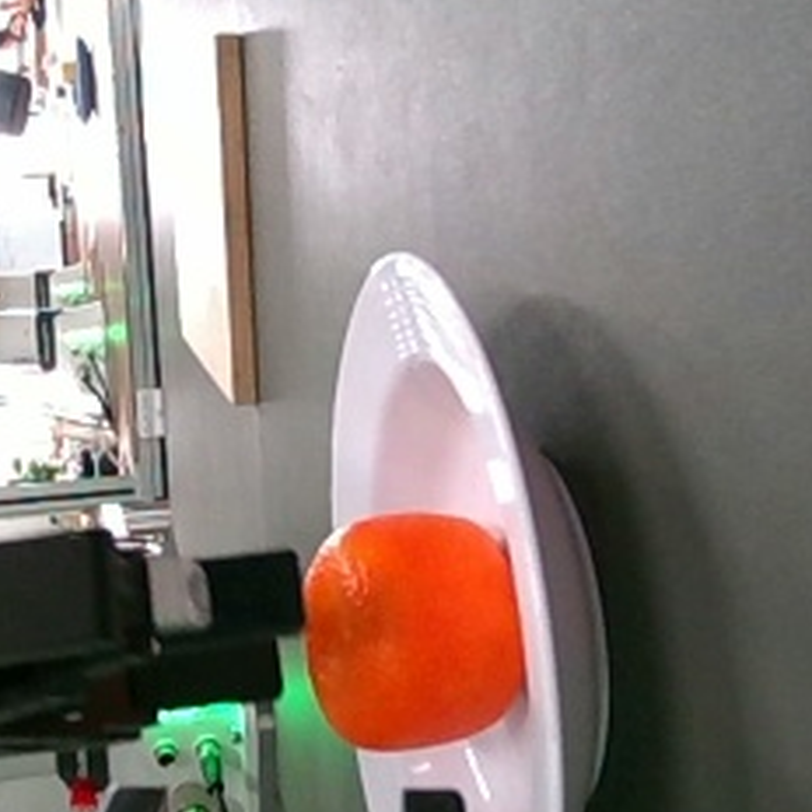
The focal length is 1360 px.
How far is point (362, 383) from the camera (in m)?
0.45
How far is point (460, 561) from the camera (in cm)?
35.8
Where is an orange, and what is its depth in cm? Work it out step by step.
Position in the image: (414, 631)
Edges: (394, 515), (432, 746)
Apparent size = √((432 − 394)² + (746 − 515)²) = 234 px
Physical size ≈ 6.3 cm
Depth = focal length × physical size / apparent size = 1360 × 6.3 / 234 = 36.6 cm
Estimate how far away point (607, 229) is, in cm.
32.3
